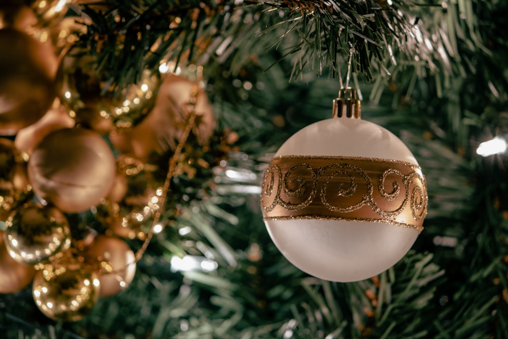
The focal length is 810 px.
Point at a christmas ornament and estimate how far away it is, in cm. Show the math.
Position in the image: (343, 196)
Opposite edges: (342, 280), (348, 88)
Size in pixels = sqrt((348 - 342)^2 + (280 - 88)^2) = 192 px
Physical size: about 6.9 cm
Distance = focal length * physical size / size in pixels = 810 * 6.9 / 192 = 29.1 cm
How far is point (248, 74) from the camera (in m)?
0.440
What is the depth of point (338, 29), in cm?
28.7
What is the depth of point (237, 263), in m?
0.449
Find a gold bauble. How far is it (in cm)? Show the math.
Position in the image: (102, 95)
Opposite edges: (57, 76), (148, 111)
Size in pixels = sqrt((148 - 57)^2 + (111 - 76)^2) = 97 px
Physical size: about 4.2 cm
Distance = focal length * physical size / size in pixels = 810 * 4.2 / 97 = 35.1 cm
